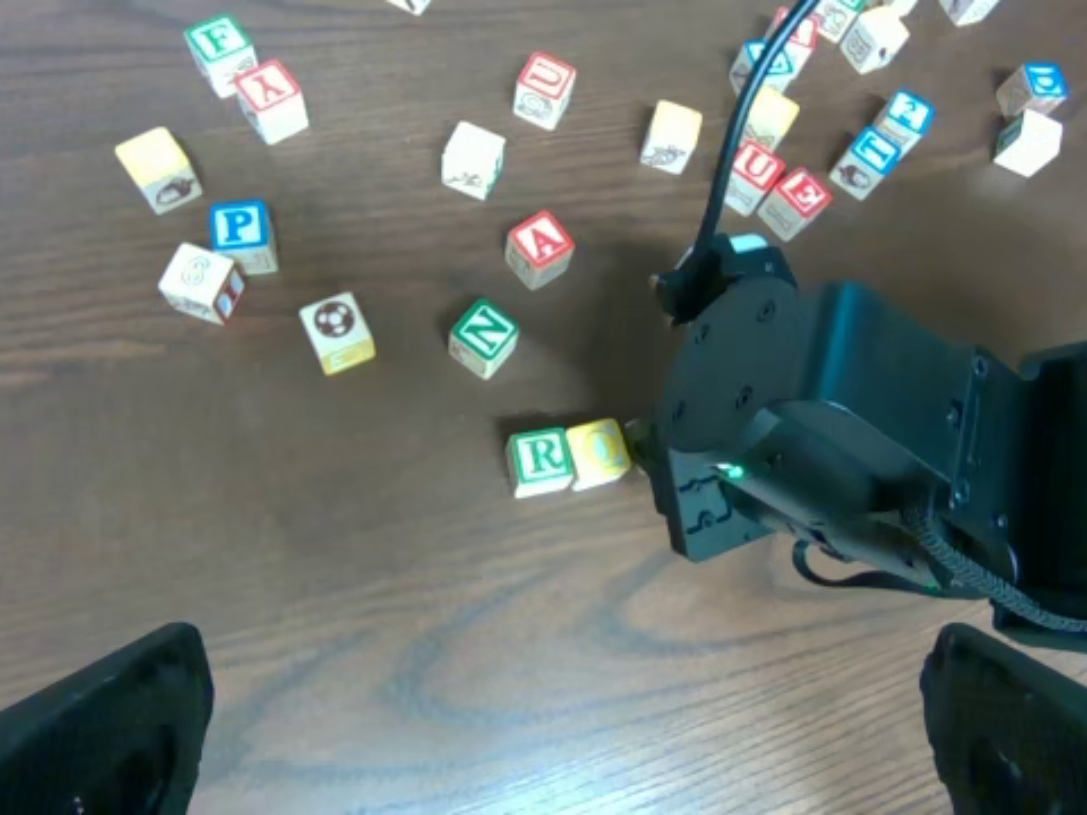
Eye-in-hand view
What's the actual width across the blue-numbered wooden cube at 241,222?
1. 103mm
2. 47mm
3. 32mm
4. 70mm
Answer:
3
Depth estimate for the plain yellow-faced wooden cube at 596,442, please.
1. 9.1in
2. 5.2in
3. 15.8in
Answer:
3
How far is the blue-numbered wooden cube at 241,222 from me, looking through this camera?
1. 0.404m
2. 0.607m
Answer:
1
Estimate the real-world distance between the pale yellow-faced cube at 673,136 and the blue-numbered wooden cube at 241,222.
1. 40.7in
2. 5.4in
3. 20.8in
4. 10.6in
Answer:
4
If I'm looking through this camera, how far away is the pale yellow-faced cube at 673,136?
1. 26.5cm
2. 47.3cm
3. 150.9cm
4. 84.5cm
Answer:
2
